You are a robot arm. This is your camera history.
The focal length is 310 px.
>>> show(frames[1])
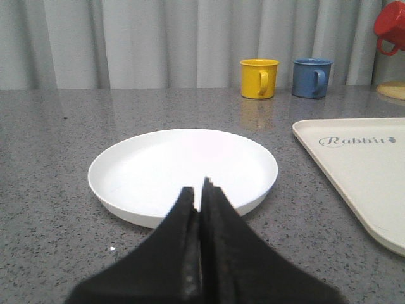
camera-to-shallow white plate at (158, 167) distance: 34.6 cm
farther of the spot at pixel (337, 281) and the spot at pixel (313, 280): the spot at pixel (337, 281)
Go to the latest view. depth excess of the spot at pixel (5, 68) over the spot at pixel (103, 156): 36.2 cm
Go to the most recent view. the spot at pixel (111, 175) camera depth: 32.1 cm
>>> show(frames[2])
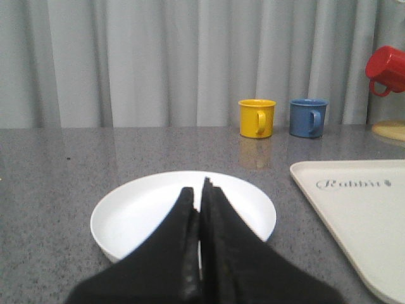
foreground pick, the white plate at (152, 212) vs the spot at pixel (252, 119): the white plate at (152, 212)
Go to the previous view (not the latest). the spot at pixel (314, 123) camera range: 44.9 cm
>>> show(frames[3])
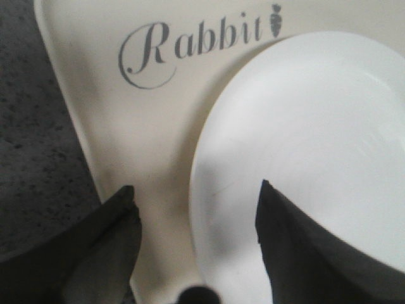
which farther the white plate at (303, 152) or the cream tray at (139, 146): the white plate
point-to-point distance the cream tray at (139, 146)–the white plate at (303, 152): 9.4 cm
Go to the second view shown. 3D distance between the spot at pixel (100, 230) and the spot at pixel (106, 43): 50.2 cm
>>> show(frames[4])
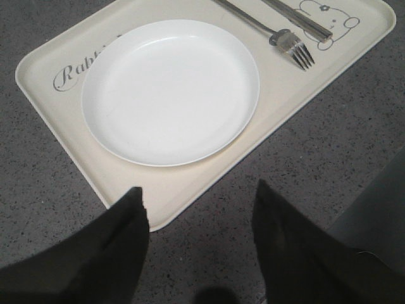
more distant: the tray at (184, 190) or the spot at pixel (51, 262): the tray at (184, 190)
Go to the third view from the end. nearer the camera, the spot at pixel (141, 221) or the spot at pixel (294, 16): the spot at pixel (141, 221)
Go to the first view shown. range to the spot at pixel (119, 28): 66.6 cm
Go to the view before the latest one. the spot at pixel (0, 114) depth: 13.7 cm
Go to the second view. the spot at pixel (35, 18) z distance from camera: 67.7 cm
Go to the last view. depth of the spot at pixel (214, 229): 26.9 cm
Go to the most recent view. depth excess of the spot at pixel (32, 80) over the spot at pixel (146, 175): 6.7 cm
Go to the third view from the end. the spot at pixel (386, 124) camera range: 68.8 cm
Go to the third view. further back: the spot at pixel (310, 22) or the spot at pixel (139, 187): the spot at pixel (310, 22)
